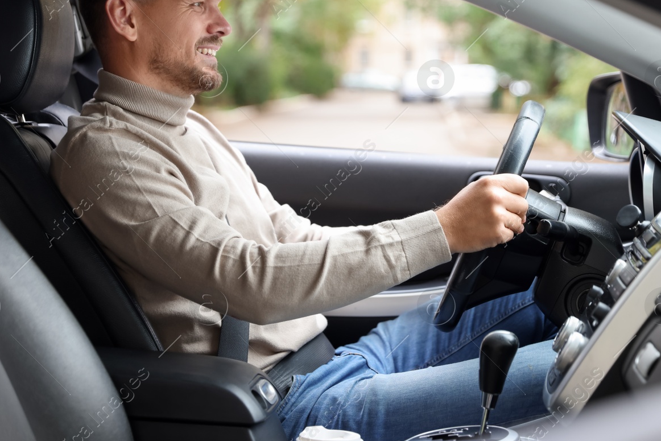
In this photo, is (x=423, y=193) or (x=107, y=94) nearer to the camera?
(x=107, y=94)

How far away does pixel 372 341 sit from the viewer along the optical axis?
68.1 inches

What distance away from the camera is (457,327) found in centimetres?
170

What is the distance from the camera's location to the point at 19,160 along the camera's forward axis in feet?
4.46

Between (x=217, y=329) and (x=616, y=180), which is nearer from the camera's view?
(x=217, y=329)

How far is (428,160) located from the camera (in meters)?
2.31

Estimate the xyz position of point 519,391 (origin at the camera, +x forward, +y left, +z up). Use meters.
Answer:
(1.34, -0.32, -0.29)

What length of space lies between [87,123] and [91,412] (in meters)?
0.57

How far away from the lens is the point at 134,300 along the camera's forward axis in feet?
4.49

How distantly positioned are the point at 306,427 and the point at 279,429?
87 millimetres

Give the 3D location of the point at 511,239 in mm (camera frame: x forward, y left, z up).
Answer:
(1311, -301, -31)

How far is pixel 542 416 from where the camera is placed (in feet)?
4.33

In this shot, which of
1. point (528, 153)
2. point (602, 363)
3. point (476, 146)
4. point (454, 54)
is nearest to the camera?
point (602, 363)

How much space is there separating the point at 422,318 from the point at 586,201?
67cm

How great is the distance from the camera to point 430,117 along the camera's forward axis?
16.2 meters

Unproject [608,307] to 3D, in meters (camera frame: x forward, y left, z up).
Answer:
(0.98, -0.35, -0.11)

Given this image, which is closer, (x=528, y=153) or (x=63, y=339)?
(x=63, y=339)

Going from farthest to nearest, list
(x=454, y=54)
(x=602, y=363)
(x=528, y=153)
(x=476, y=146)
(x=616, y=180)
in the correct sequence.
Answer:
(x=454, y=54)
(x=476, y=146)
(x=616, y=180)
(x=528, y=153)
(x=602, y=363)

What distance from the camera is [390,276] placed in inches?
49.9

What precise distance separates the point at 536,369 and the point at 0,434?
84cm

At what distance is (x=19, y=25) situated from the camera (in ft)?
4.47

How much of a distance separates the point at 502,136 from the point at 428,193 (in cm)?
765

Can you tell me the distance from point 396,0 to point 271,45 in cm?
391
